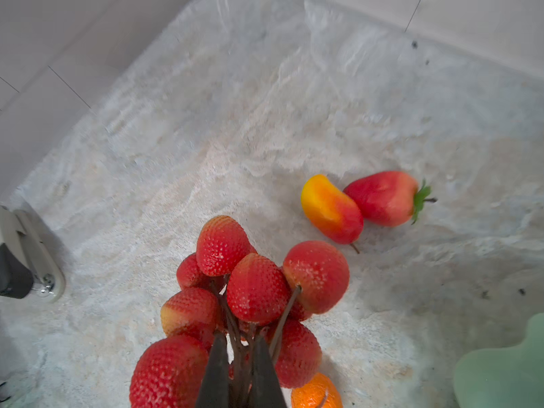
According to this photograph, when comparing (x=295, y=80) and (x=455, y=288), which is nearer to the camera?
(x=455, y=288)

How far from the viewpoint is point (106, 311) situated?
10.40 inches

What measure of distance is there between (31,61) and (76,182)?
0.19 metres

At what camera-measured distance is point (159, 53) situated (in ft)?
1.32

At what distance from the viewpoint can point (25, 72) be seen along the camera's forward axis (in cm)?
33.5

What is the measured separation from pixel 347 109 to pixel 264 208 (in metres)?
0.18

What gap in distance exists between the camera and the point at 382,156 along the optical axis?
0.31 meters

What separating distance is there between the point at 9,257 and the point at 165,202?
18.8 centimetres

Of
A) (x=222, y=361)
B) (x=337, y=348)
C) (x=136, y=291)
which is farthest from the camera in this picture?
(x=136, y=291)

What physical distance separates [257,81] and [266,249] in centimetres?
24.6

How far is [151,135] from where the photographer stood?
0.34 meters

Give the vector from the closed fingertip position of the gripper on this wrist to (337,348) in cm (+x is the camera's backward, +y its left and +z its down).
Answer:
(-15.3, -7.8, 8.9)

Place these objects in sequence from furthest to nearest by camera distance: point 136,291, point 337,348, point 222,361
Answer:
point 136,291 > point 337,348 > point 222,361

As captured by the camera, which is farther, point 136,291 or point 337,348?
point 136,291

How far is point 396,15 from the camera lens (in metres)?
0.38

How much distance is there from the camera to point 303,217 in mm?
291

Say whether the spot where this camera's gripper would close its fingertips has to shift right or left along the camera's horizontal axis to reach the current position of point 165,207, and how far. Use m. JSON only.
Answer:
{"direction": "left", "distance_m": 0.139}

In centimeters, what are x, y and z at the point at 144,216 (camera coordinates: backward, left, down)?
(-30.2, 17.8, 1.7)

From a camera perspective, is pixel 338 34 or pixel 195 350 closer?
pixel 195 350

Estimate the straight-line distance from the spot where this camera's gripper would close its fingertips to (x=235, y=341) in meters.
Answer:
0.006

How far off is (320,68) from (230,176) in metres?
0.21

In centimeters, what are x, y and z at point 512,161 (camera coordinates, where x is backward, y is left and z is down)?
(-30.4, -28.2, -4.7)

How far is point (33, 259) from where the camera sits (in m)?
0.28

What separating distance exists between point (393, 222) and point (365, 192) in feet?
0.14

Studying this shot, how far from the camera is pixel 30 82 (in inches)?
13.66

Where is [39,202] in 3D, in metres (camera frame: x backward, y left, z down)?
(-0.323, 0.363, -0.004)

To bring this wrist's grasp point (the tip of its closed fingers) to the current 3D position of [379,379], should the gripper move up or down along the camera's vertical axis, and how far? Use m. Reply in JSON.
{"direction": "down", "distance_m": 0.111}
